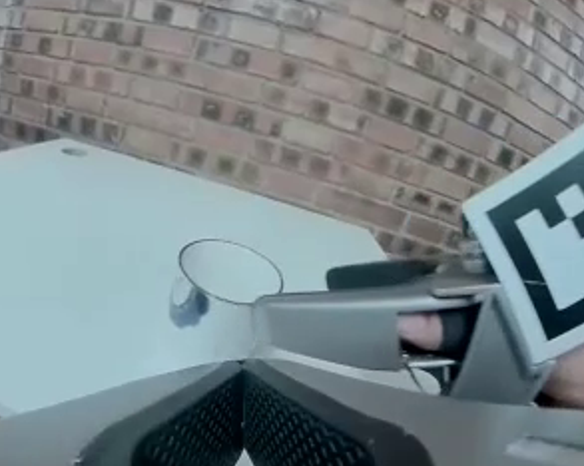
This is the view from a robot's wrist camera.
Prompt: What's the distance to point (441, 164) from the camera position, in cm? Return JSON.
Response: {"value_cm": 69.4}

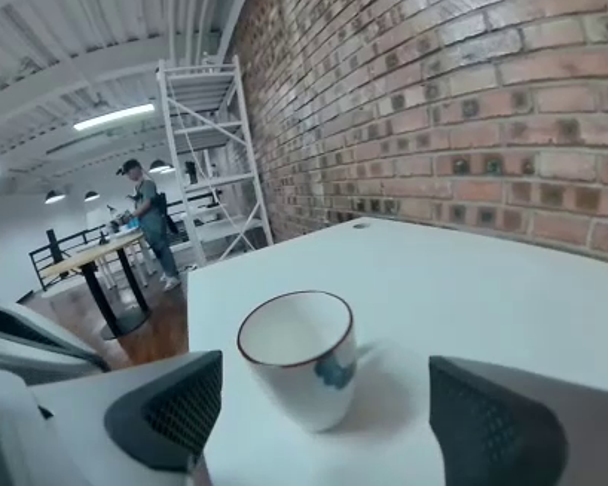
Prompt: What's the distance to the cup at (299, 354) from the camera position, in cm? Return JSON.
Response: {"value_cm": 17.7}

